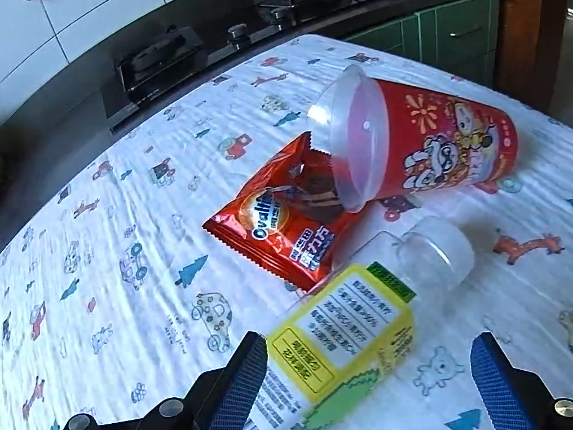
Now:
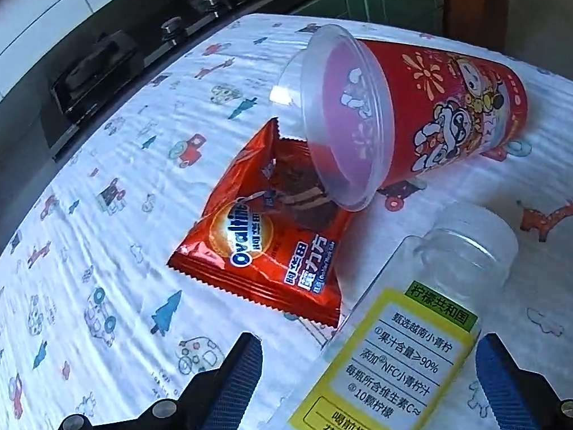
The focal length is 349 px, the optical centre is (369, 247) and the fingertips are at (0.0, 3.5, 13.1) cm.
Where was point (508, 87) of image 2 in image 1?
[499, 130]
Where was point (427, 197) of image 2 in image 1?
[419, 214]
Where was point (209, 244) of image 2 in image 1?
[238, 217]
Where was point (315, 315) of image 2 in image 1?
[306, 286]
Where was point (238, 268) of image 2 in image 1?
[256, 240]
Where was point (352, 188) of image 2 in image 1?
[356, 195]
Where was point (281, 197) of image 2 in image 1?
[301, 194]
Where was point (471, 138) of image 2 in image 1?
[458, 169]
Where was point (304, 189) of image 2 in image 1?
[321, 191]
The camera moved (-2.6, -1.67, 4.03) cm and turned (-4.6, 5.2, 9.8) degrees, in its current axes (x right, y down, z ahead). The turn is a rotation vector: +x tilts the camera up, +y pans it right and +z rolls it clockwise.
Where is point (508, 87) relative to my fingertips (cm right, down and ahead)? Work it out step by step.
In image 1: (499, 130)
Lens distortion: too large to triangulate
Estimated depth ≈ 16.8 cm
Right of the camera ≈ 7.7 cm
Down from the camera ≈ -8.9 cm
From the fingertips = (right, down, depth) - fingertips = (7.7, -8.9, 16.8) - (0.0, 3.5, 13.1) = (7.7, -12.4, 3.7) cm
Between the fingers? no
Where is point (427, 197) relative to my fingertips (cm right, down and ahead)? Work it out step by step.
In image 1: (419, 214)
Lens distortion: small
Without the rotation = (419, 214) rotated by (4.6, -5.2, -9.8) degrees = (379, 181)
Parallax in x = 379 - 427 = -48 px
Pixels from centre = 379 - 369 = 10 px
Depth = (focal length · move right - pixels from centre · move ahead) / parallax = (349 · (-2.6) - 10 · 4.03) / (-48) = (-907.4 - 40.3) / (-48) = -947.7 / (-48) = 19.7 cm
Right of the camera = (x - centre x) · depth / focal length = (427 - 369) · 19.7 / 349 = 3.3 cm
Down from the camera = (y - centre y) · depth / focal length = (197 - 247) · 19.7 / 349 = -2.8 cm
From the fingertips = (right, down, depth) - fingertips = (3.3, -2.8, 19.7) - (0.0, 3.5, 13.1) = (3.3, -6.3, 6.6) cm
Between the fingers? no
